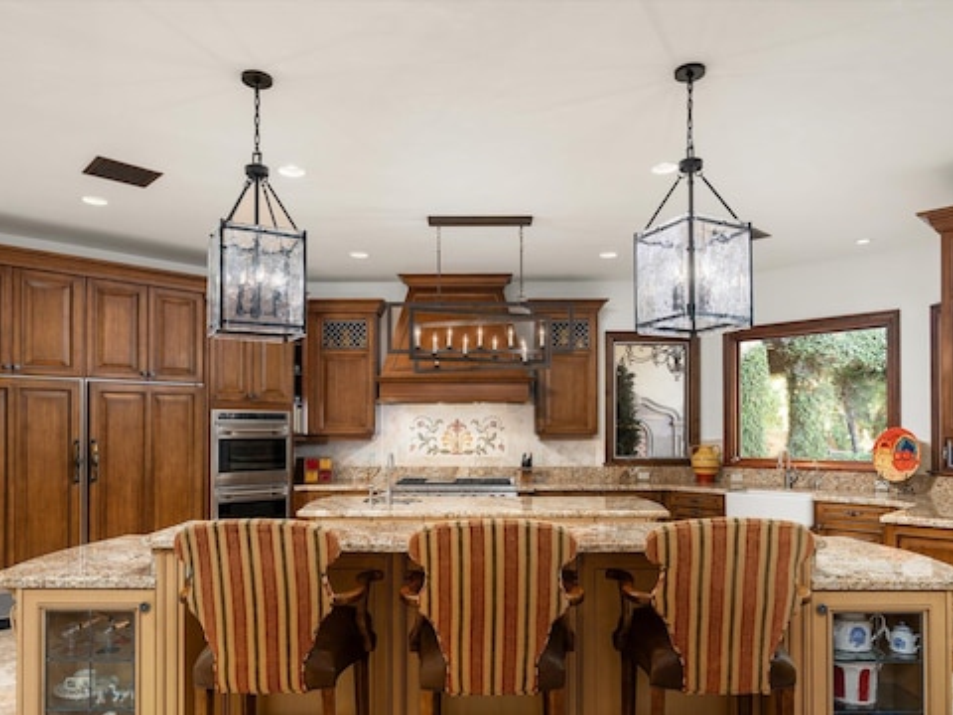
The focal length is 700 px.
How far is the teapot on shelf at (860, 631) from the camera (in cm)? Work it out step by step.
Endpoints: (832, 633), (888, 633)
Actual size ≈ 19.1 cm
Size in the image = 888 - 832 = 56 px
Depth = focal length · actual size / size in the image = 700 · 19.1 / 56 = 238.8 cm
